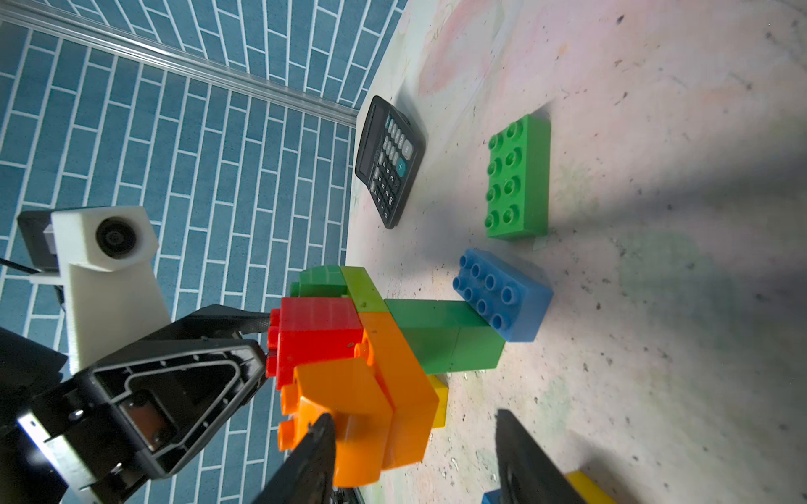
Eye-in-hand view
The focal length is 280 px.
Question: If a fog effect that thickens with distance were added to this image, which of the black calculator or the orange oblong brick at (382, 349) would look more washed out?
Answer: the black calculator

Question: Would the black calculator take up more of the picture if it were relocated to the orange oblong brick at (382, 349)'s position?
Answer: yes

